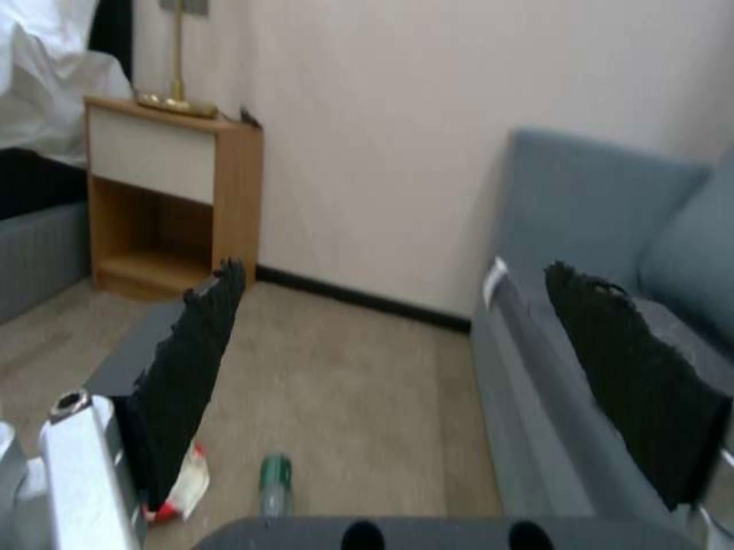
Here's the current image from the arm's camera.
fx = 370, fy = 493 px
Measured from the camera, the spot at <316, 383> sits behind the spot at <524, 419> by 32.7 centimetres.
How much farther the spot at <345, 49> is than the spot at <19, 314> from the camera: 26.9 centimetres.
The distance from the camera to the spot at <235, 130> comes out to 109.2 centimetres.
Along the camera's viewing axis, the spot at <370, 167> is 129.3 centimetres out.
Judging by eye, the spot at <621, 261> is 105.5 centimetres from the camera.
